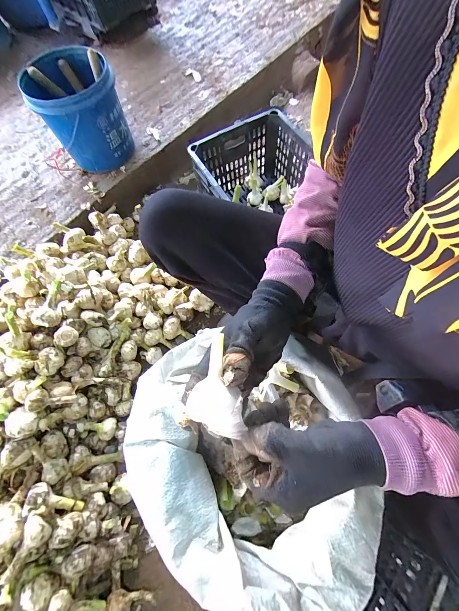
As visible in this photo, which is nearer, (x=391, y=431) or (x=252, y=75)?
(x=391, y=431)

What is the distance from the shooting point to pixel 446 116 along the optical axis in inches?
6.08

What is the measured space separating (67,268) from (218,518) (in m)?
0.66

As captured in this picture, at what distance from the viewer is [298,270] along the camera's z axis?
313 mm

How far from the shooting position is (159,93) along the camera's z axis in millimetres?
1030

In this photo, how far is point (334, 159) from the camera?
26.4 cm

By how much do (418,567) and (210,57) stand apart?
5.620 ft

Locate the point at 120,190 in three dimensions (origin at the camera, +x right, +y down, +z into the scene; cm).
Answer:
(-36.3, -38.1, 86.0)

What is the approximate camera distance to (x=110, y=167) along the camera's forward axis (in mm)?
884

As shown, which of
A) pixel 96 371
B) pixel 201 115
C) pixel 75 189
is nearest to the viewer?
pixel 96 371

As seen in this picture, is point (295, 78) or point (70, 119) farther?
point (295, 78)

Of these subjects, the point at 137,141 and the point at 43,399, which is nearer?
the point at 43,399

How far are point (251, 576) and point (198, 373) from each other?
24.9 centimetres

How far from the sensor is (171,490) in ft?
1.08

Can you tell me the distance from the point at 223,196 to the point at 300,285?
1.595 feet

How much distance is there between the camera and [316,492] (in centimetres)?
22.4

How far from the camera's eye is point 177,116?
978 millimetres

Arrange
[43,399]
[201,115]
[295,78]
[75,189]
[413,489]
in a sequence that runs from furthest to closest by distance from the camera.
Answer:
1. [295,78]
2. [201,115]
3. [75,189]
4. [43,399]
5. [413,489]

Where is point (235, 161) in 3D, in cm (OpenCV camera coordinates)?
(2.1, -47.3, 85.0)

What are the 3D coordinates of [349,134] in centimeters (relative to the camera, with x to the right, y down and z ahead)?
(11.0, -15.7, 23.7)

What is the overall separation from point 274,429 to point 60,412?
0.53m

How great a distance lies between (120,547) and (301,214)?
2.370ft

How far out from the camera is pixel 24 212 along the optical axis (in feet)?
2.68
